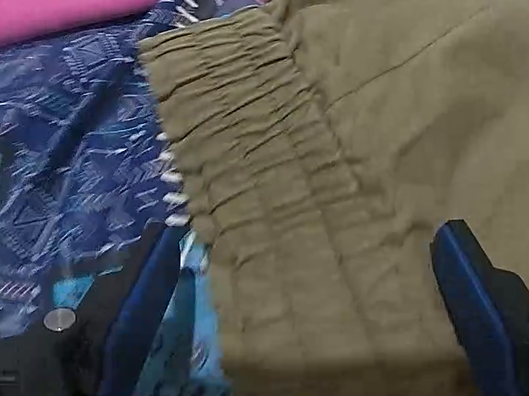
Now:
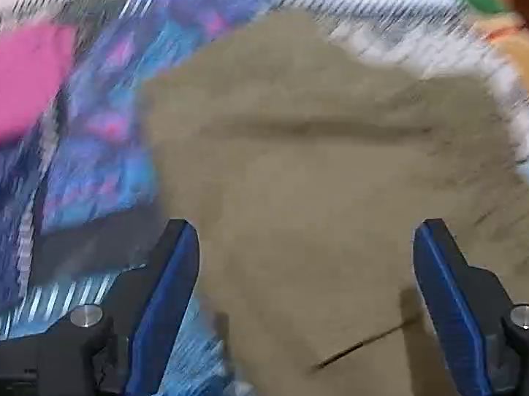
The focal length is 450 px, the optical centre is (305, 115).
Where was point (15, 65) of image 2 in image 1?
out of view
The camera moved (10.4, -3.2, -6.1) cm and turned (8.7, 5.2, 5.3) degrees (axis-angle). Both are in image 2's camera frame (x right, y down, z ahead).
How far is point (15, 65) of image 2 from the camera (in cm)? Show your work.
Same point in image 1: out of view, so can't triangulate
Depth by eye: about 37.1 cm
